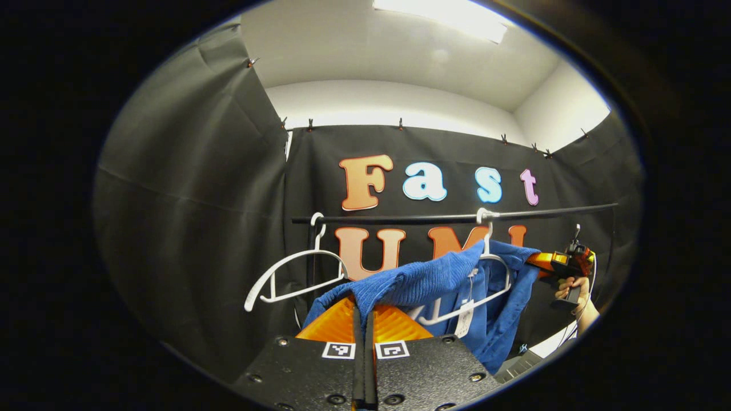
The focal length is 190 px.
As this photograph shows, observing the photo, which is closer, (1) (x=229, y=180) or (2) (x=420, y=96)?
(1) (x=229, y=180)

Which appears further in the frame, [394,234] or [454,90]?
[454,90]

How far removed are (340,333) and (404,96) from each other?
1.866 m

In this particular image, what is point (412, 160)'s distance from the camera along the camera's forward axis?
91.0cm

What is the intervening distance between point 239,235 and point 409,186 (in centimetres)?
78.5

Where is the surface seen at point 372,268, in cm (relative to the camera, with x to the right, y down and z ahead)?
(3.5, 32.1, 80.5)

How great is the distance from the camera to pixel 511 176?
86.8 centimetres

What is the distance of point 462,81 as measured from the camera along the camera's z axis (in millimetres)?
1289

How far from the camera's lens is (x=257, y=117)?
57.4 cm

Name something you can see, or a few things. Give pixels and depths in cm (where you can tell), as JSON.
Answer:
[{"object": "white hanger", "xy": [499, 294]}, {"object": "black rail", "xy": [434, 217], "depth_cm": 30.3}, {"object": "blue ribbed garment", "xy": [440, 279], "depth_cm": 14.0}, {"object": "paper tag", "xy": [464, 325]}]

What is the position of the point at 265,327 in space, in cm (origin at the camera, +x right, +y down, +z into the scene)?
(-46.5, 63.9, 57.8)

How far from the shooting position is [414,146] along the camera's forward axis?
0.932 m

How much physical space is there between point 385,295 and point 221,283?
22.89 inches

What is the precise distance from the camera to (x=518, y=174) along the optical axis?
866mm

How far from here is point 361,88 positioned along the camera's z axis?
1.409 meters

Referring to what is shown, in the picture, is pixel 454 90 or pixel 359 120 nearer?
pixel 359 120

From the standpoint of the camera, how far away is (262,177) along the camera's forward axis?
0.742 m

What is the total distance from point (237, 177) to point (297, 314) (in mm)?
843
